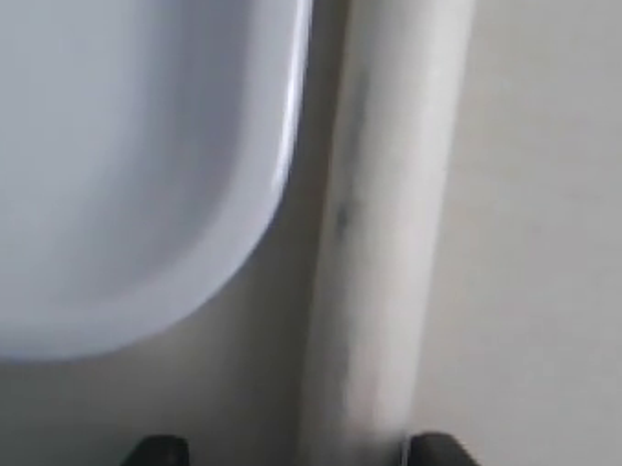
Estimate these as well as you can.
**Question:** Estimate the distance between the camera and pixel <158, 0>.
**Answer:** 108 mm.

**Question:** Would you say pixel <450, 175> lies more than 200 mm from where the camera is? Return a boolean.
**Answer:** False

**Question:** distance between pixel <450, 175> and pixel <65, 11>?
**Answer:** 51 mm.

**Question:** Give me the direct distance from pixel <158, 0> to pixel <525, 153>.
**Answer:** 49 mm.

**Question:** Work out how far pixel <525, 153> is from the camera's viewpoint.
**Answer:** 115 mm.

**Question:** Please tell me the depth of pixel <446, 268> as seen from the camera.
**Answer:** 118 mm.

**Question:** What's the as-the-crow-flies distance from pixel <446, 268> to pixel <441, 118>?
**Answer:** 20 mm.

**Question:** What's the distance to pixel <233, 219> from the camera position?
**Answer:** 115 mm.

